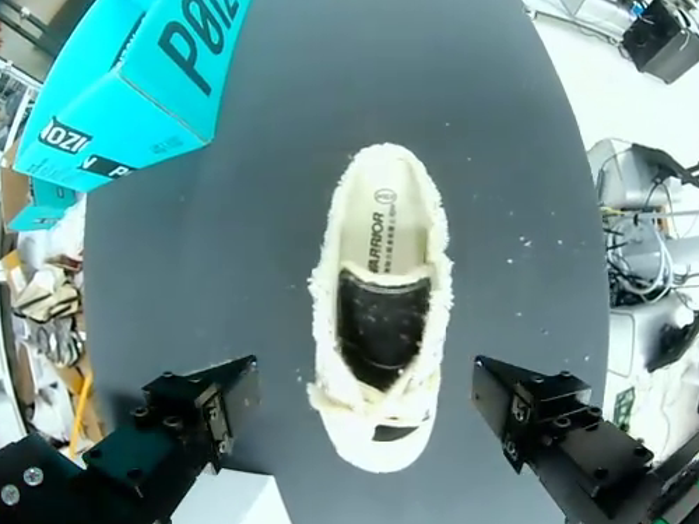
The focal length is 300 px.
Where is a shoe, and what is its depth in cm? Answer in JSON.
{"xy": [379, 280], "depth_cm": 17.0}
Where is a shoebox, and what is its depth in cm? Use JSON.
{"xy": [140, 118], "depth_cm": 19.0}
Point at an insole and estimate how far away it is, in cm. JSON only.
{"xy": [386, 222], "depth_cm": 22.2}
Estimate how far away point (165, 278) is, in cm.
26.3
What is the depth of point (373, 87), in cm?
26.7
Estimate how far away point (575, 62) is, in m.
1.008
